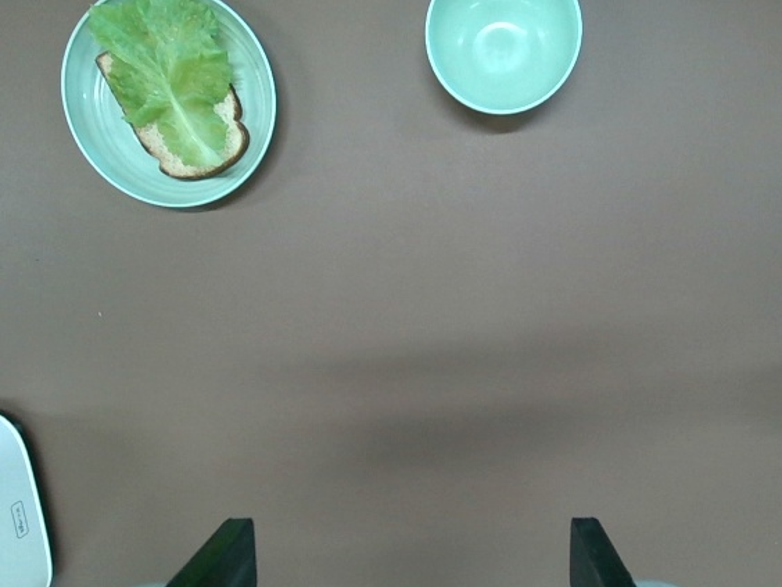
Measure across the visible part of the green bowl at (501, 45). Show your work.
Actual size ≈ 13.3 cm
Edge pixels: (427, 51), (578, 51)
Apparent size = 578 - 427 = 151 px
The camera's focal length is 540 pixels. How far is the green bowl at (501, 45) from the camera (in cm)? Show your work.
Depth = focal length * actual size / apparent size = 540 * 13.3 / 151 = 47.6 cm
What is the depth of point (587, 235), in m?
0.54
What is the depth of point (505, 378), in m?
0.57
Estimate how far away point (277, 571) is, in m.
0.61
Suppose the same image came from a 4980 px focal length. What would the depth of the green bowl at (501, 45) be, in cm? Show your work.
Depth = focal length * actual size / apparent size = 4980 * 13.3 / 151 = 438.6 cm
